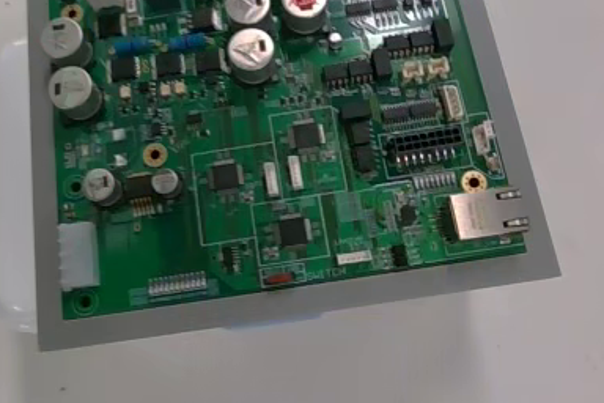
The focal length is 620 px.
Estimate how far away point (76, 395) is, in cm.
35.5
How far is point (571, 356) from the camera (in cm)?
33.5
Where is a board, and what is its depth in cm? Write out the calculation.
Location: (334, 159)
Endpoints: (55, 152), (483, 90)
Size in the image = sqrt((483 - 55)^2 + (152 - 90)^2) = 432 px
Actual size: about 17.1 cm
Distance from the camera = focal length * actual size / size in the image = 620 * 17.1 / 432 = 24.5 cm
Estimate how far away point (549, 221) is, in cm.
35.6
